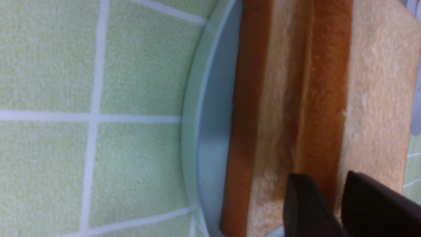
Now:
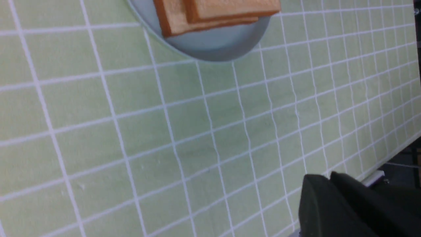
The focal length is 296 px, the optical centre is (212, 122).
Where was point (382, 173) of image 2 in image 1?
out of view
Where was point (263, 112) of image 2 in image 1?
out of view
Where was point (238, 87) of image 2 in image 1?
out of view
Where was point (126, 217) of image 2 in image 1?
out of view
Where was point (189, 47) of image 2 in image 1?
out of view
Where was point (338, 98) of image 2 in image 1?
out of view
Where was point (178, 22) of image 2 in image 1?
[261, 221]
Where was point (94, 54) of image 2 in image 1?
out of view
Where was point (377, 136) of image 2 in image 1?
out of view
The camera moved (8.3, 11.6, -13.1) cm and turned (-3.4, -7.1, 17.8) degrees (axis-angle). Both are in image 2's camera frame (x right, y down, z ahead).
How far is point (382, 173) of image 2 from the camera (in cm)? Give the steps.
Match in image 1: out of view, so can't triangulate
Depth by eye: about 53.2 cm
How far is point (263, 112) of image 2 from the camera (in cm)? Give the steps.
Match in image 1: out of view, so can't triangulate
Depth by eye: about 36.2 cm
